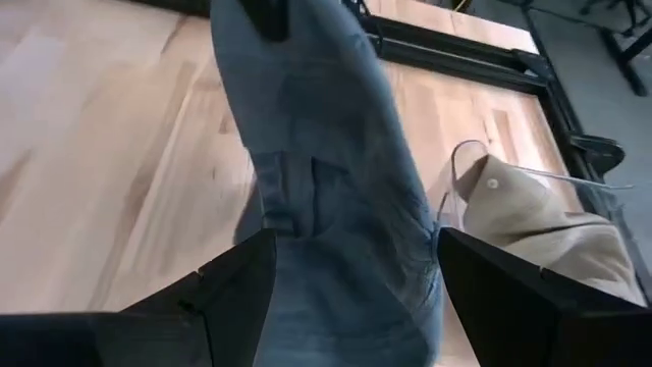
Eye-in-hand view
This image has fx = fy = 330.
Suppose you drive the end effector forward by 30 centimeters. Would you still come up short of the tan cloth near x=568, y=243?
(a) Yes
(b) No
b
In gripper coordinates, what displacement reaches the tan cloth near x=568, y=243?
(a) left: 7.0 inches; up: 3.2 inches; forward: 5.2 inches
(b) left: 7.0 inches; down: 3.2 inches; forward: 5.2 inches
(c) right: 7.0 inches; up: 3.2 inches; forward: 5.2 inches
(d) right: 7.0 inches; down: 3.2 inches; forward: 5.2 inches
d
